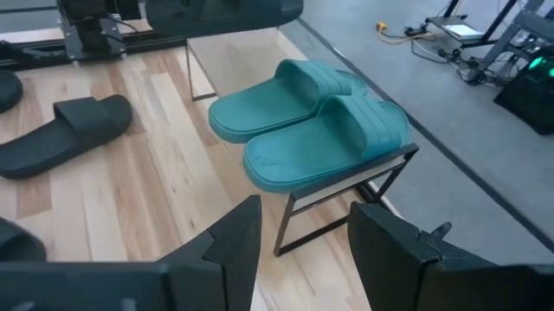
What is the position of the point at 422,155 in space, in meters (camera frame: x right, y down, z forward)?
(0.953, -0.006, 1.840)

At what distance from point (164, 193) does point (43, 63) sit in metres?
0.476

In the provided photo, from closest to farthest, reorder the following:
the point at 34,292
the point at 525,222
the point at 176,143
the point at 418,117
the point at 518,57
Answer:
1. the point at 34,292
2. the point at 176,143
3. the point at 525,222
4. the point at 418,117
5. the point at 518,57

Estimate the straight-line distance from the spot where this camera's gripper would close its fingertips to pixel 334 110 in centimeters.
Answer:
30.0

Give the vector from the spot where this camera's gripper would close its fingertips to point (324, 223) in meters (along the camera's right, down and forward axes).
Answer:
(0.070, 0.100, 0.383)

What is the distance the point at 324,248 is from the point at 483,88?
107.61 inches

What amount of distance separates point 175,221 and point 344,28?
2.925 meters

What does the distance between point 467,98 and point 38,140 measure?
9.021 ft

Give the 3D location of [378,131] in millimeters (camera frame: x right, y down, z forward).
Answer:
(127, -31, 355)

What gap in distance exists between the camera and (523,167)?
1875mm

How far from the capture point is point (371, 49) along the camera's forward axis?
8.726 feet

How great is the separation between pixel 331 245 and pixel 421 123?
1.896 meters

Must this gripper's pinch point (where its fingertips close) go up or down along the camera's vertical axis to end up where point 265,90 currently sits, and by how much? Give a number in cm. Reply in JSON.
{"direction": "up", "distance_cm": 11.8}

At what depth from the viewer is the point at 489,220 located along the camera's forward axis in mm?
1569

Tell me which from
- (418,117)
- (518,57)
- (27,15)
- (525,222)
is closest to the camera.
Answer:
(525,222)

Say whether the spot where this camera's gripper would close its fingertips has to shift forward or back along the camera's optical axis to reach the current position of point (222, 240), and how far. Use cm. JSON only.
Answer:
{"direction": "back", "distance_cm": 4.1}

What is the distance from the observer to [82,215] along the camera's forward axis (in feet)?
1.458

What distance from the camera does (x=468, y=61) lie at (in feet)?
8.741

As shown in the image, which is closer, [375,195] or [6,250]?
[6,250]

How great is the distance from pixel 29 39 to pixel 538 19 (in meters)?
3.082

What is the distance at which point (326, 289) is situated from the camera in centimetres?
42.1

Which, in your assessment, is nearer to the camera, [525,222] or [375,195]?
[375,195]

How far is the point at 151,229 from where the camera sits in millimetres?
444

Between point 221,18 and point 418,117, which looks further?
point 418,117

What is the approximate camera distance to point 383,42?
2.783 meters

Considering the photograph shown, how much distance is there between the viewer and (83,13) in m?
0.602

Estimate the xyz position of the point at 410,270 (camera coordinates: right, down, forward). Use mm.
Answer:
(30, 26, 64)
